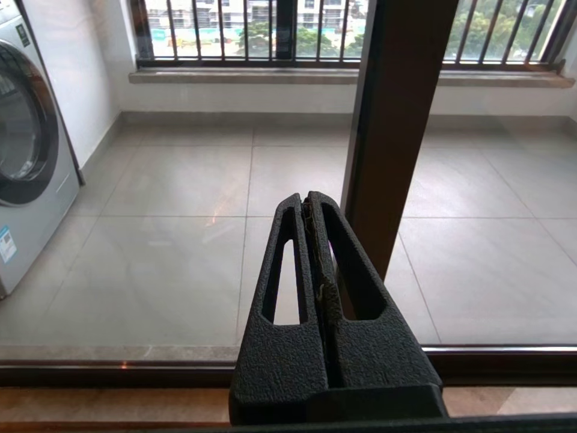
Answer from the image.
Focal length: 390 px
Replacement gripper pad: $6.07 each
1. Would the point at x=397, y=66 be more than 10 in from the camera in this shot?
Yes.
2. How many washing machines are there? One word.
One
3. Would you say the floor track seen at x=69, y=373 or the post seen at x=393, y=121 is farther from the camera?
The floor track.
4. i need the depth for the point at x=96, y=389
Give it in inches.
39.5 in.
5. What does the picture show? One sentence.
A black two-fingered gripper points toward a dark-framed glass door, beyond which is a tiled balcony with a washing machine on the left and barred windows at the back.
6. distance from the post seen at x=393, y=121 to the floor track seen at x=69, y=373, in inches?
39.9 in.
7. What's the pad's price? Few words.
$6.07 each
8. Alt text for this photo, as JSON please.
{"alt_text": "A black gripper in front of a glass door, with a tiled balcony, a front-loading washing machine and a barred window beyond."}
